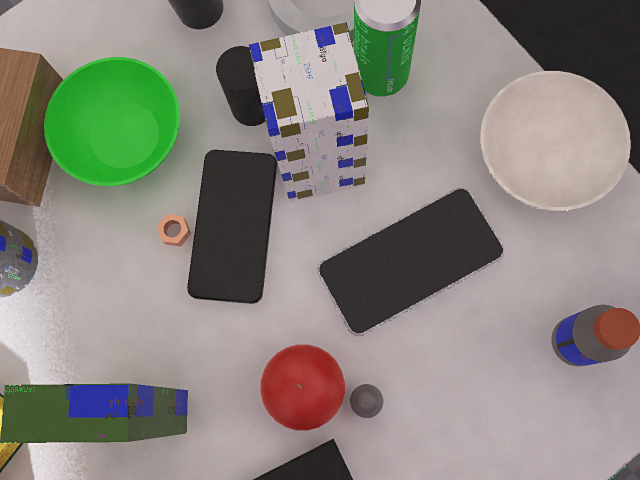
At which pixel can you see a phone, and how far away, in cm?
[410,261], 66.3 cm

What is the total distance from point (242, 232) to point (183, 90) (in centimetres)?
15.8

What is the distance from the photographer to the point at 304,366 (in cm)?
59.2

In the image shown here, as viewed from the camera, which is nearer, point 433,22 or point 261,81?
point 261,81

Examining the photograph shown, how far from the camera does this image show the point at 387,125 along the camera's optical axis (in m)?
0.702

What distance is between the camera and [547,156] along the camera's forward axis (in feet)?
2.244

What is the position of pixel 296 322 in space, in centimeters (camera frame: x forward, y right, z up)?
(66.4, -2.1, -7.4)

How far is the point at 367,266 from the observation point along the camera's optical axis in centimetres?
66.4

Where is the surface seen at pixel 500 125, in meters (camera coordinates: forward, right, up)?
(0.684, 0.167, 0.106)

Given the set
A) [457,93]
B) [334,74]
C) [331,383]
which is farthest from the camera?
[457,93]

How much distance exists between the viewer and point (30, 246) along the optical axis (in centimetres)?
67.2

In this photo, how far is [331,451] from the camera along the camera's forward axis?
623 mm

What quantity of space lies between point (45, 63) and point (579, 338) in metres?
0.515

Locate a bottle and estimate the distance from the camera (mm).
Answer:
(595, 335), 555 mm

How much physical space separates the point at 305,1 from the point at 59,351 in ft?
1.342

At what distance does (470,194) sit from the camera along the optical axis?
0.675 metres

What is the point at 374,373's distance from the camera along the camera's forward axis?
651 mm

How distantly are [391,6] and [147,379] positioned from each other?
38.0cm

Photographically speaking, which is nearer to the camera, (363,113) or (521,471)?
(363,113)
